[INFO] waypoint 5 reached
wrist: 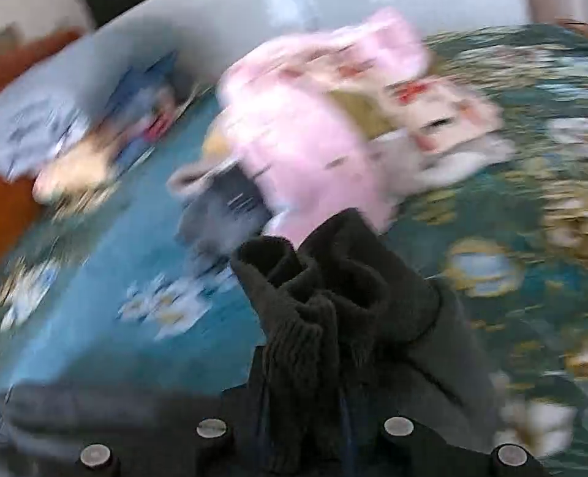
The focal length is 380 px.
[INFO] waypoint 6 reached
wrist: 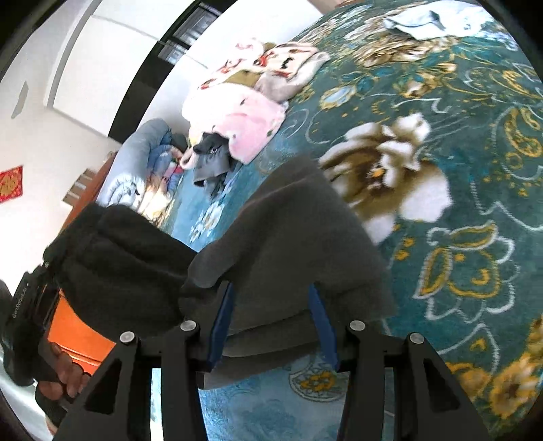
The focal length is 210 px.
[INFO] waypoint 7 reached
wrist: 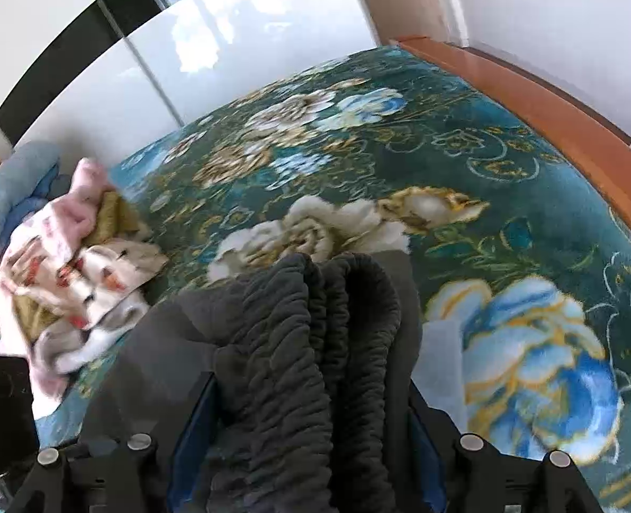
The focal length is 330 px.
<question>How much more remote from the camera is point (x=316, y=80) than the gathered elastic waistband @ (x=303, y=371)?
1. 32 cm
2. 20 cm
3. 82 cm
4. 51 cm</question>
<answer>3. 82 cm</answer>
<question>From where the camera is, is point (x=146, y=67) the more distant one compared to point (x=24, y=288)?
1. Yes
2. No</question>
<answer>1. Yes</answer>
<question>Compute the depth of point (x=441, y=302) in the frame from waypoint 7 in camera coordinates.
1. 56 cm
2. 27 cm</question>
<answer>2. 27 cm</answer>
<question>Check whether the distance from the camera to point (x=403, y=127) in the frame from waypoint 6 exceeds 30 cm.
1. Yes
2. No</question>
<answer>2. No</answer>
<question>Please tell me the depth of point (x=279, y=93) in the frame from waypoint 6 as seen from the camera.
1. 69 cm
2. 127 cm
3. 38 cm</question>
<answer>3. 38 cm</answer>
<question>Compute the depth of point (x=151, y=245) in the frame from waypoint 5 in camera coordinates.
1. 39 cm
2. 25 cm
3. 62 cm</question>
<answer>3. 62 cm</answer>
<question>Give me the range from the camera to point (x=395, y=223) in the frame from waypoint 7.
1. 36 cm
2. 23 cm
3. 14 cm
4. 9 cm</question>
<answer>1. 36 cm</answer>
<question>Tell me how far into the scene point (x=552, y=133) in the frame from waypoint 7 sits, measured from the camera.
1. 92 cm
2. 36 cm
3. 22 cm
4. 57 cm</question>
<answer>2. 36 cm</answer>
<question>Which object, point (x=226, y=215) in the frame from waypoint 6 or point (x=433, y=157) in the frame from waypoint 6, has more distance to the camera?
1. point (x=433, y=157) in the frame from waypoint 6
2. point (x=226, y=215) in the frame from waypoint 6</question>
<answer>2. point (x=226, y=215) in the frame from waypoint 6</answer>
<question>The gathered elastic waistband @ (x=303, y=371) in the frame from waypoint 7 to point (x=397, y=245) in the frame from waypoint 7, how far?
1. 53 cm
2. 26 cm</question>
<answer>2. 26 cm</answer>
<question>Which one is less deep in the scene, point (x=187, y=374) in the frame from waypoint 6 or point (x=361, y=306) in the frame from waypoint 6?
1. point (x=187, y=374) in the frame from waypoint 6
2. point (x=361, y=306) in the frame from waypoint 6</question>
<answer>1. point (x=187, y=374) in the frame from waypoint 6</answer>
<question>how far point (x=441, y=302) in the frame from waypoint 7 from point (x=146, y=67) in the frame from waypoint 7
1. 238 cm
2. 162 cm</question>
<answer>2. 162 cm</answer>
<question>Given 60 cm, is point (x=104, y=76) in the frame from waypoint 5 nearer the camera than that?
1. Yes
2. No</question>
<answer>2. No</answer>
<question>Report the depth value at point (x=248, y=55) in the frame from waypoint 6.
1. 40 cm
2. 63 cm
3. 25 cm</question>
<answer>1. 40 cm</answer>
